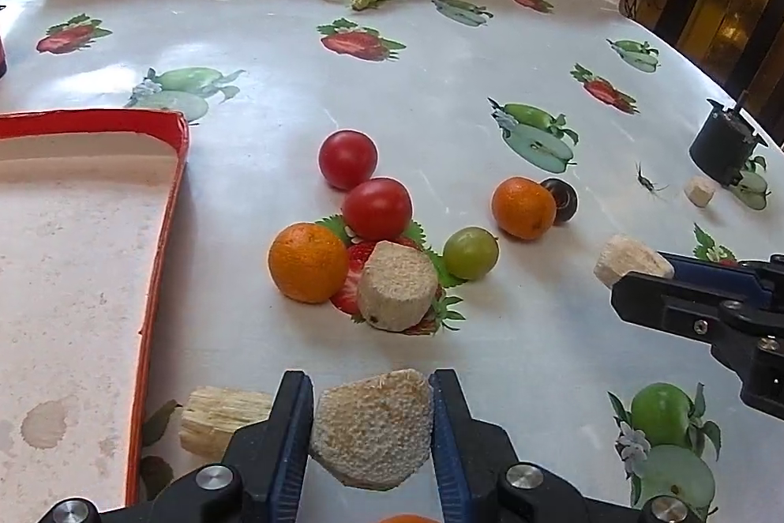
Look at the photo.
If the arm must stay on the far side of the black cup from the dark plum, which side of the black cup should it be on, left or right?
right
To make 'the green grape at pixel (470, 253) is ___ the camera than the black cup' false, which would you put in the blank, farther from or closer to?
farther from
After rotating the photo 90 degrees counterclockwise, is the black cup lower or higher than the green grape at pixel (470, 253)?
higher
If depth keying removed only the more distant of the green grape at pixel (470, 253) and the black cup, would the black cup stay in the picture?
no
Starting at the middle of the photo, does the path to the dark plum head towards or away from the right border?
towards
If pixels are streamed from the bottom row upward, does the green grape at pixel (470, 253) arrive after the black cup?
no
